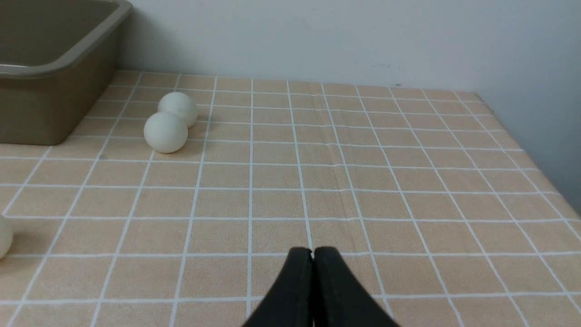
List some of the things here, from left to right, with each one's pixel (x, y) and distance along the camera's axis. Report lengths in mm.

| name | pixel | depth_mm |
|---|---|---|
| white ball | [6, 229] | 292 |
| brown plastic bin | [57, 57] | 520 |
| white ball | [165, 132] | 389 |
| white ball | [178, 103] | 425 |

